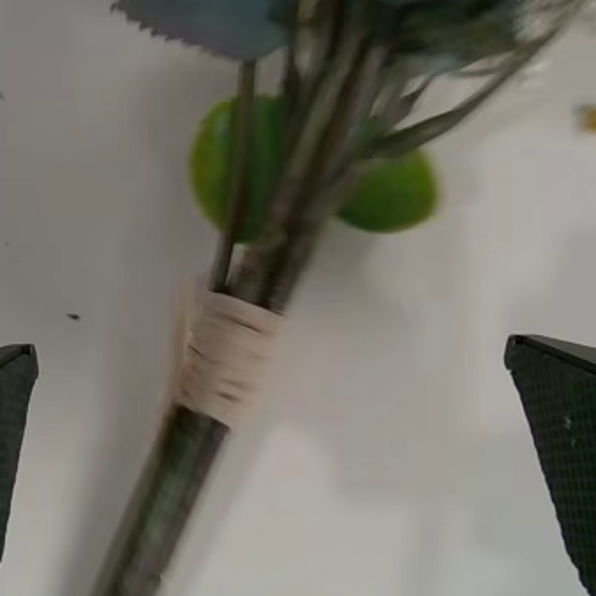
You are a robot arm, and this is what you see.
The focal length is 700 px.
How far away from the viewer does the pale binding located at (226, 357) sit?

around 13.3 cm

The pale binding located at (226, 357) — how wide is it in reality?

around 1.8 cm

